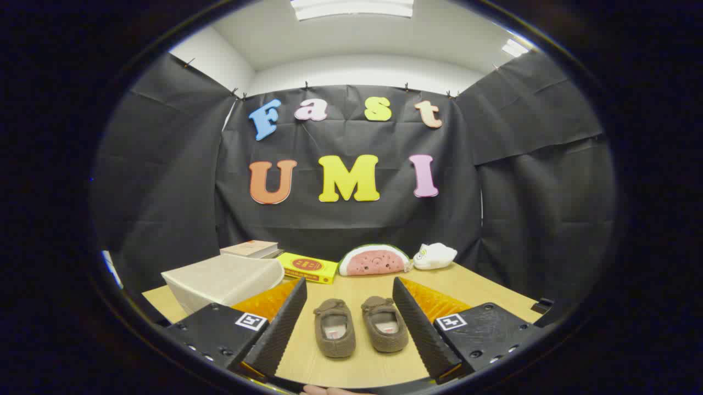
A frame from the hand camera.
**Find the watermelon plush. Give the pixel, then the depth in cm.**
<373, 260>, 67.7 centimeters

**How far does the spot at pixel <380, 165> lie from the point of view of this shot?**
Estimated at 105.6 centimeters.

**Can the camera see the yellow flat box right now?**
Yes.

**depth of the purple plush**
This image doesn't seem to have a purple plush in it.

**In this picture, how far from the camera is the spot at pixel <357, 120>?**
Looks like 108.8 centimeters.

